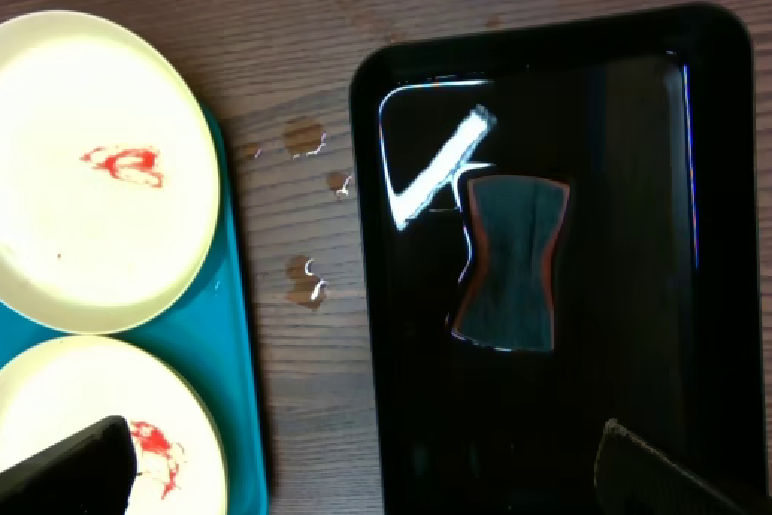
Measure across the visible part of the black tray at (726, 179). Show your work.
Actual size: about 19.4 cm
Edge pixels: (368, 293), (757, 260)
Size in pixels = sqrt((757 - 368)^2 + (293 - 260)^2) = 390 px
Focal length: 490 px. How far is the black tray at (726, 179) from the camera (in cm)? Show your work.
Depth = focal length * actual size / size in pixels = 490 * 19.4 / 390 = 24.4 cm
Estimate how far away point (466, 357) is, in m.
0.282
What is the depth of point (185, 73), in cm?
29.8
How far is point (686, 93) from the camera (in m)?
0.251
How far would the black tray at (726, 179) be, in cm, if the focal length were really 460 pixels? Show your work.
Depth = focal length * actual size / size in pixels = 460 * 19.4 / 390 = 22.9 cm
